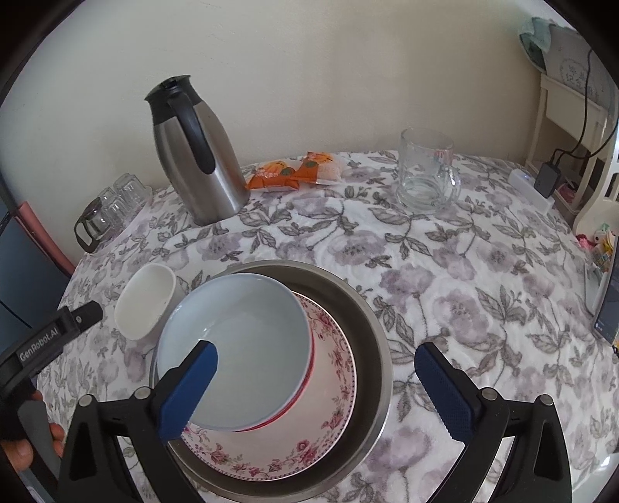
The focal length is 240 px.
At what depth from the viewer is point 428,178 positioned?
0.286 meters

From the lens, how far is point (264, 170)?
40.2cm

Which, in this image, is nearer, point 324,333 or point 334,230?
point 324,333

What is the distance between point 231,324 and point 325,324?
7.9 centimetres

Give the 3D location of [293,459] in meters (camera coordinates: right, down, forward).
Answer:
(-0.016, 0.146, 0.144)

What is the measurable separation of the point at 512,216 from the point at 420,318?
281mm

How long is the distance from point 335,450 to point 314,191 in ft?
1.225

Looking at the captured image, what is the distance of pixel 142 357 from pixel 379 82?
2.160 feet

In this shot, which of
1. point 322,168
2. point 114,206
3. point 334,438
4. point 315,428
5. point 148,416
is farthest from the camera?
point 114,206

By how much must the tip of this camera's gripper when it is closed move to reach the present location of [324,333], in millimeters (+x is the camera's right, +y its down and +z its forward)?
(8, 17, 76)

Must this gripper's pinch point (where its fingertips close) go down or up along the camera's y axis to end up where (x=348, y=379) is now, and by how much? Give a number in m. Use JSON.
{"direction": "down", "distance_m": 0.047}

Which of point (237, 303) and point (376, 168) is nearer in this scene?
point (237, 303)

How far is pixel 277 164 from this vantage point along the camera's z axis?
408mm

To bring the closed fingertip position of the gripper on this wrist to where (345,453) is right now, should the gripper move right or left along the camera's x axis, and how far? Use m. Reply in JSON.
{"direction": "right", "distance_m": 0.021}

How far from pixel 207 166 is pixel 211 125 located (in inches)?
3.45

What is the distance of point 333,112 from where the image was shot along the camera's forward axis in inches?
17.15

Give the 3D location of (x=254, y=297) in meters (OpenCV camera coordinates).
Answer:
(-0.045, 0.019, 0.177)

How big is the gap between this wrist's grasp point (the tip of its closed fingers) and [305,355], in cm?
1.5

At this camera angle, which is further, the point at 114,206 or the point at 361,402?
the point at 114,206

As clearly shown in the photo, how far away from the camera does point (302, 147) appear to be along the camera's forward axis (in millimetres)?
509

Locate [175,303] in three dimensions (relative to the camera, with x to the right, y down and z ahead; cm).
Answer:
(-16.5, 3.7, 24.7)

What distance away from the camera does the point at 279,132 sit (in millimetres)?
475

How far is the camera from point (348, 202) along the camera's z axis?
0.353 meters

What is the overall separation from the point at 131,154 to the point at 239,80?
40.2 cm

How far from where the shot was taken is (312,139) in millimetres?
488

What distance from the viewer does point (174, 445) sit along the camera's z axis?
144mm

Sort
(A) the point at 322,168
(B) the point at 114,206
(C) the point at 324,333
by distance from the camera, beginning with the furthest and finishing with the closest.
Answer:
(B) the point at 114,206 > (A) the point at 322,168 > (C) the point at 324,333
